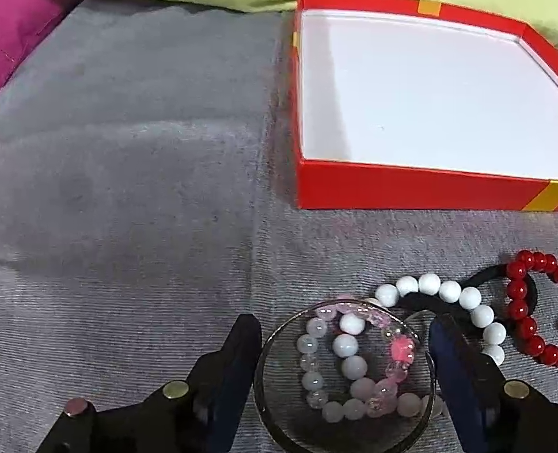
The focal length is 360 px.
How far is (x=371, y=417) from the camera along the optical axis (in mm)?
115

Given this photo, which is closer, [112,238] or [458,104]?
[112,238]

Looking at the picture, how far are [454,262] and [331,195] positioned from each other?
0.218 ft

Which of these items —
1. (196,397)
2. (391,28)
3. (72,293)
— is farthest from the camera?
(391,28)

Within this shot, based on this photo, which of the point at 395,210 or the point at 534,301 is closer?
the point at 534,301

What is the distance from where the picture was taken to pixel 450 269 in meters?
0.148

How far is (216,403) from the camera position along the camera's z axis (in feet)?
0.258

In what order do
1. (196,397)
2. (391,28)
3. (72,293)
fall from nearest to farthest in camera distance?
(196,397), (72,293), (391,28)

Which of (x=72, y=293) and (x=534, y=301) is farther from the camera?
(x=72, y=293)

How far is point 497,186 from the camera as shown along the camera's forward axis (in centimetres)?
14.9

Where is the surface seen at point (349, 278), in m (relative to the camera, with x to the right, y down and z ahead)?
(0.030, 0.023, 0.150)

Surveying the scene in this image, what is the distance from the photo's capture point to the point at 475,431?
0.063 m

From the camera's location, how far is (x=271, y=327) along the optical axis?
0.457 feet

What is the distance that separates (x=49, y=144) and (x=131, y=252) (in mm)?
137

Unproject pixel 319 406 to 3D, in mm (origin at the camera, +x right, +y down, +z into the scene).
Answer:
(13, 68, 120)

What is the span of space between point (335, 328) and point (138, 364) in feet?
0.275

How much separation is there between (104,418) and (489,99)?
0.294 meters

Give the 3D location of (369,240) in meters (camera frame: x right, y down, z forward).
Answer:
(0.042, 0.006, 0.160)

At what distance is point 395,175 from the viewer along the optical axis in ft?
0.494

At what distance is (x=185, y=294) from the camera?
0.150 meters

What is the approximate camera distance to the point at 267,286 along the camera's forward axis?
15.0 cm

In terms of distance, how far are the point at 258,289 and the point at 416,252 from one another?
0.074 metres

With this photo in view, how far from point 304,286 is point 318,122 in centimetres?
10.5
